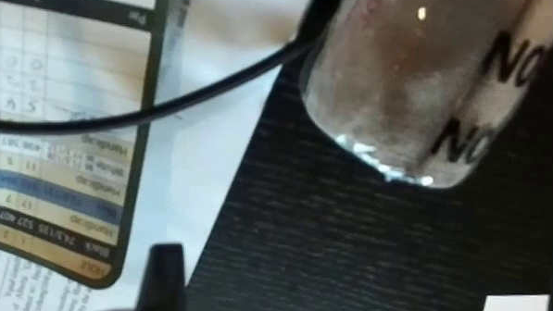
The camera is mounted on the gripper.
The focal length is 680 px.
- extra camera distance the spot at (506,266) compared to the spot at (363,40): 8.2 cm
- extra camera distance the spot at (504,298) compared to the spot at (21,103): 6.1 cm
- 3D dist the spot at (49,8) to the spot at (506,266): 17.5 cm
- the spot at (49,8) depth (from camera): 18.1 cm
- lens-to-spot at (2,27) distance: 18.3 cm
